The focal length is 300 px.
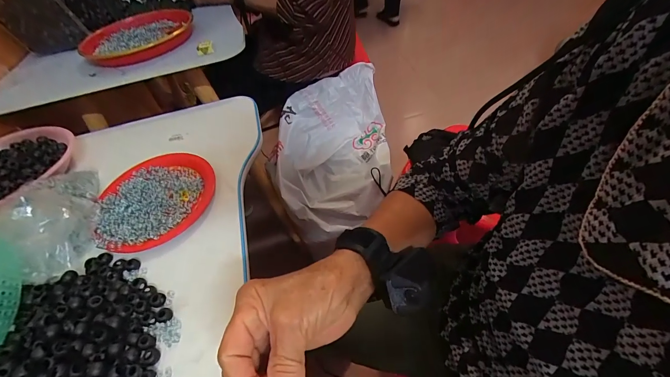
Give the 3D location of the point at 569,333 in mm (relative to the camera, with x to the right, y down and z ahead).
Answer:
(162, 100, 210)

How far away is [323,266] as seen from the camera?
0.231 m

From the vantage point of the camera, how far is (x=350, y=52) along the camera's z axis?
913 mm

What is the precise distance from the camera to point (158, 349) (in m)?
0.302

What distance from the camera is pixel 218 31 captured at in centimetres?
78.3

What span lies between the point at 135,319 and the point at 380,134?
2.559 feet

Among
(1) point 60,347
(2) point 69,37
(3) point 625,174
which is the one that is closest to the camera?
(3) point 625,174

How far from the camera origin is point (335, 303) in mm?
212

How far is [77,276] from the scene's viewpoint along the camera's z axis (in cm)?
35.3

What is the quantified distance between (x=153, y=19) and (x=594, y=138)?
807 mm

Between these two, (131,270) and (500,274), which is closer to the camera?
(500,274)

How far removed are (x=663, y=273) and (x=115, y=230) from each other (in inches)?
19.67

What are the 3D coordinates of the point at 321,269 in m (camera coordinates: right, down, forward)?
(-0.010, 0.061, 0.228)

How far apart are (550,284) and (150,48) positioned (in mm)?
679

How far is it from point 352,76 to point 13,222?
0.808m

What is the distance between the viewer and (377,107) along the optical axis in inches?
37.93

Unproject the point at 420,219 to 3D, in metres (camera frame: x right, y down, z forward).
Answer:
(0.087, 0.032, 0.308)

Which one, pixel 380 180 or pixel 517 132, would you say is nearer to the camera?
pixel 517 132

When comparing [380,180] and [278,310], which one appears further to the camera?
[380,180]

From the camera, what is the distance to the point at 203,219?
40.7cm

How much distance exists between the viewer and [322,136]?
3.041ft

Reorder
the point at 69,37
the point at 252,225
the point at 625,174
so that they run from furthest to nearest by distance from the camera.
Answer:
1. the point at 252,225
2. the point at 69,37
3. the point at 625,174

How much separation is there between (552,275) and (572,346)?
4.7cm
